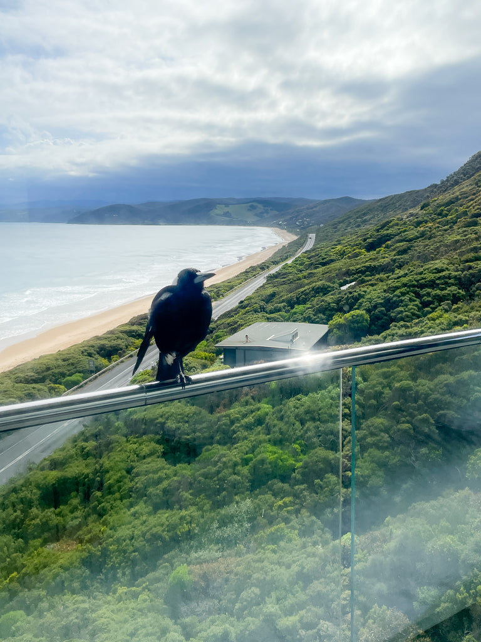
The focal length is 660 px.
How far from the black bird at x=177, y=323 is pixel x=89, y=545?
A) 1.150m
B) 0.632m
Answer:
B
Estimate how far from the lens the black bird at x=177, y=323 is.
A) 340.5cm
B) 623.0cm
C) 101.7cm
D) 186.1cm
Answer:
D
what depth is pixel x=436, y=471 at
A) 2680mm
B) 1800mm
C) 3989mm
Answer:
B
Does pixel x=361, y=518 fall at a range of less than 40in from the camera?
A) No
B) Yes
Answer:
A
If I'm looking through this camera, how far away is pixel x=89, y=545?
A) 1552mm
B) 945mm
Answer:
A
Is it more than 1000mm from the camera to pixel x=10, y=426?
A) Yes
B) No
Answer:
A
